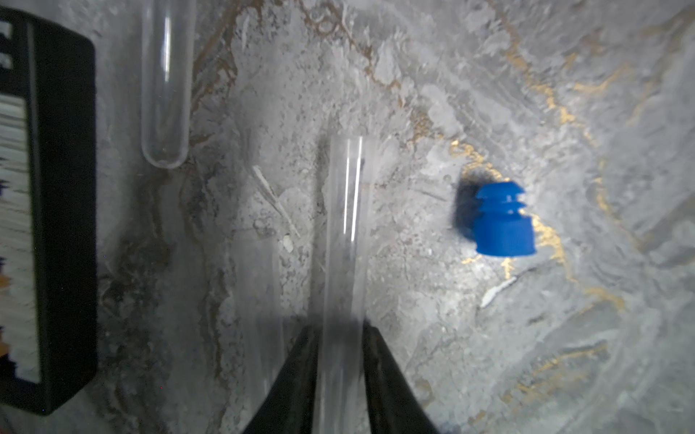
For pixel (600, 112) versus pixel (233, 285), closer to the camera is pixel (600, 112).
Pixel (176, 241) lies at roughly 10 cm from the camera.
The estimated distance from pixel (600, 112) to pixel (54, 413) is 26 cm.
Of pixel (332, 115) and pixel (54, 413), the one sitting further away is pixel (54, 413).
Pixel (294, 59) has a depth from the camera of 8 cm.
